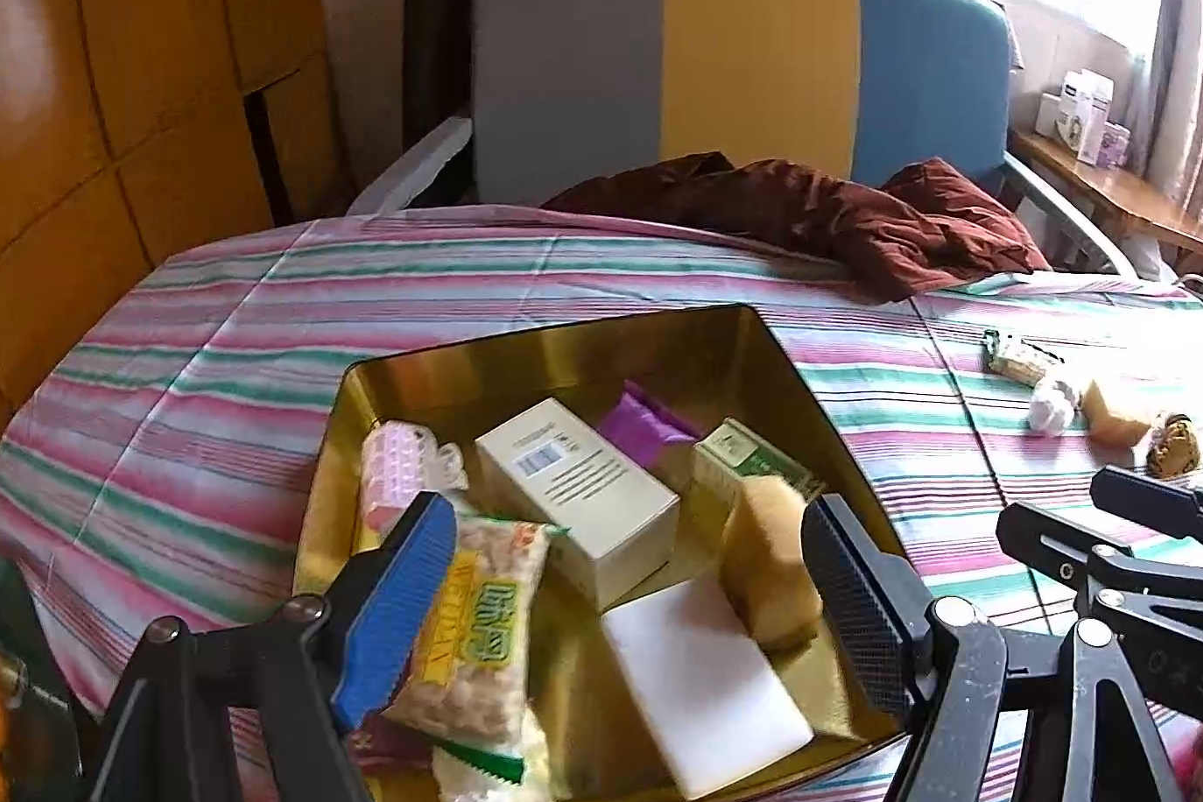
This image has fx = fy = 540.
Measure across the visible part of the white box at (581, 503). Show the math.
Actual size: about 10.9 cm
Edges: (496, 427), (656, 569)
Size in pixels = sqrt((656 - 496)^2 + (569 - 427)^2) = 214 px
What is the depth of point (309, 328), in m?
0.44
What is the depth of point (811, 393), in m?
0.29
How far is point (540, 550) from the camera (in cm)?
20.8
